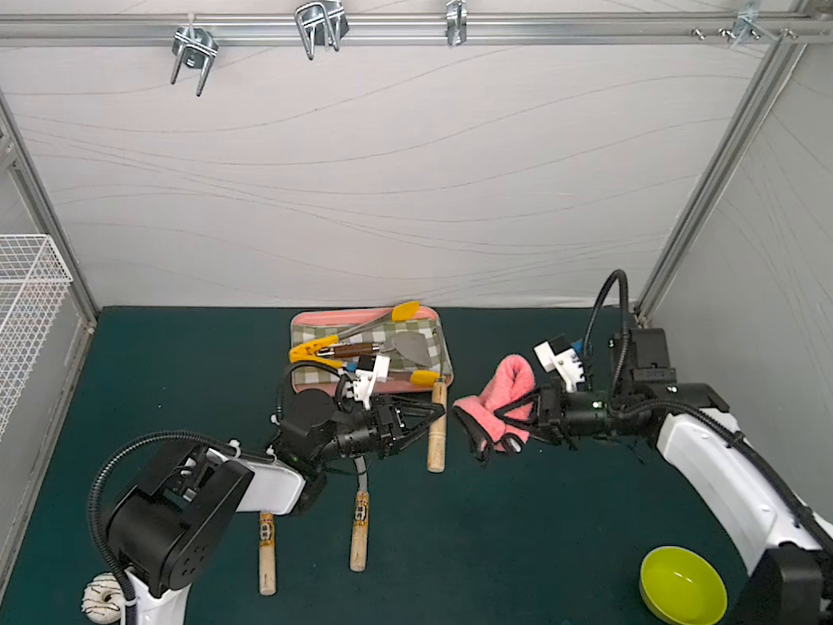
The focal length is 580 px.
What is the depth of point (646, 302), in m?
1.252
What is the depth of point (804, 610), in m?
0.431
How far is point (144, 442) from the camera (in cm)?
52.0
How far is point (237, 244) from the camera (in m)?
1.139
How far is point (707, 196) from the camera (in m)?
1.045
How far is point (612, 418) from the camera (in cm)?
70.7
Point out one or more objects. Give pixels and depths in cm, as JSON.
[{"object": "lime green bowl", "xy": [674, 581], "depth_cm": 85.6}]
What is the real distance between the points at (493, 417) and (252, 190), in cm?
59.6
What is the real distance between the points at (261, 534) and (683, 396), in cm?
61.0
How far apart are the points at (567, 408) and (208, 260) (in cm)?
75.2
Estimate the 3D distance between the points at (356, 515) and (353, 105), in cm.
65.3
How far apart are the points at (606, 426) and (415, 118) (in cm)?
57.5
